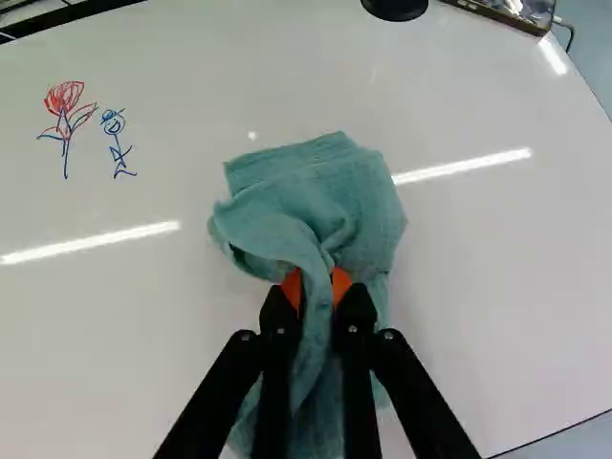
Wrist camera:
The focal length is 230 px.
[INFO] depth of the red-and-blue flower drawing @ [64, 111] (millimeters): 262
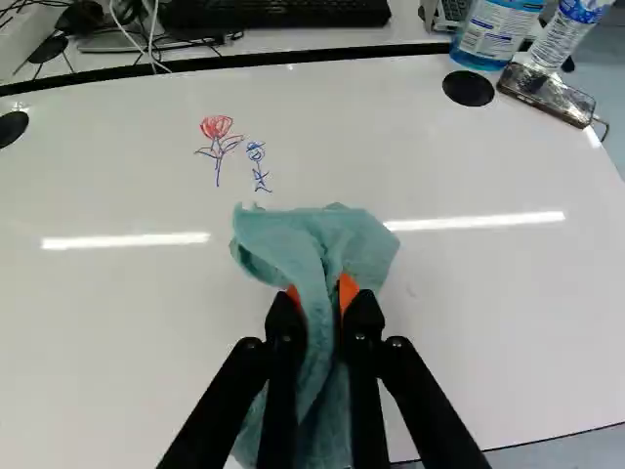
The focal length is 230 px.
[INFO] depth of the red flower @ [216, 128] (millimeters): 381
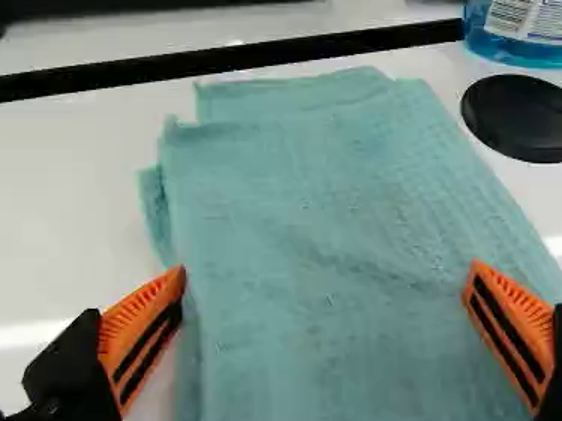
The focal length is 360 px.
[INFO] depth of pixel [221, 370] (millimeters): 160
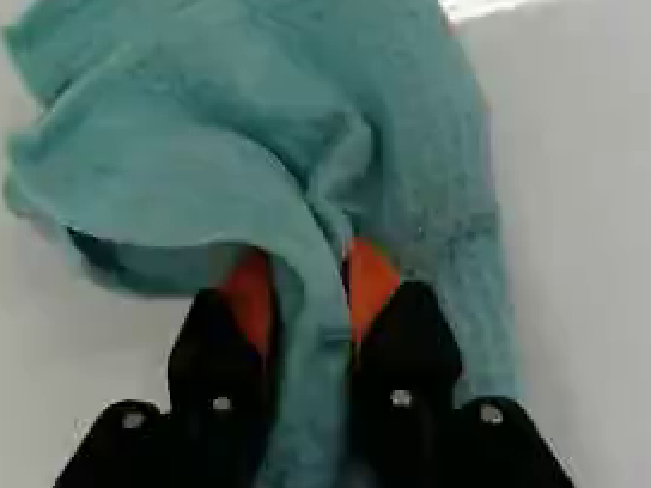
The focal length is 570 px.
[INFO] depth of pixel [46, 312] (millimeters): 209
